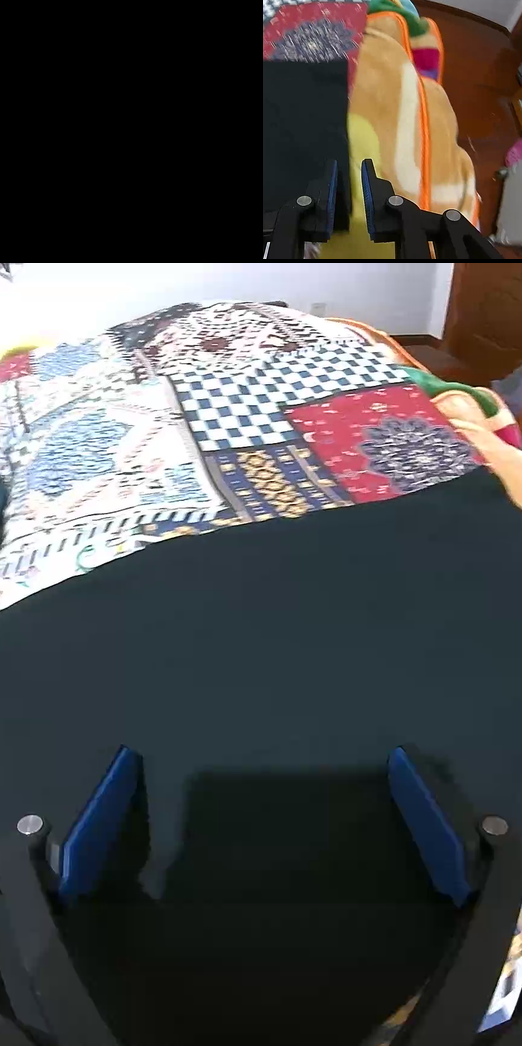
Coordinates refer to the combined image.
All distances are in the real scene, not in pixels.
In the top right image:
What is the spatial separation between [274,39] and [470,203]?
1.247ft

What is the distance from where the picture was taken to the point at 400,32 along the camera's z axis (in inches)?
10.62

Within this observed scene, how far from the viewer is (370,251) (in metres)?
0.145

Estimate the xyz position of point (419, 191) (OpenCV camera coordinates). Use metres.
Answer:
(0.033, 0.070, 0.206)

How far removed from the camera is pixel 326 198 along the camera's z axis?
0.262 feet

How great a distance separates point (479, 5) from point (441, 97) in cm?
183.0

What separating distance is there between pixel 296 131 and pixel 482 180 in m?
0.925

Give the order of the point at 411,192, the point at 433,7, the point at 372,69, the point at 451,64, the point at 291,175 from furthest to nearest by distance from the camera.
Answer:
the point at 433,7 > the point at 451,64 > the point at 372,69 > the point at 411,192 > the point at 291,175

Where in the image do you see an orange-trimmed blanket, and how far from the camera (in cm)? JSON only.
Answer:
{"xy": [401, 107], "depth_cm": 22.4}

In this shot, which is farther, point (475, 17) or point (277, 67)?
point (475, 17)

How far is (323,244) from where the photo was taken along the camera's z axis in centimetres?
13.6

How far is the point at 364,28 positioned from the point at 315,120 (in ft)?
0.570

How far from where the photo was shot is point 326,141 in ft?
0.616

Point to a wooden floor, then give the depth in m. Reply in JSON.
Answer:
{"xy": [474, 64], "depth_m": 1.204}

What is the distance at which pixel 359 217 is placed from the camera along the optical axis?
0.522 ft

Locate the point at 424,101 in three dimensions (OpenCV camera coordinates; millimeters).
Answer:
(42, -35, 242)

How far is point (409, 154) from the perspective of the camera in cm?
21.0

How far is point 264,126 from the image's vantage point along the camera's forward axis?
0.550 feet

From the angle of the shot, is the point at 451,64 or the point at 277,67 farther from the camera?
the point at 451,64
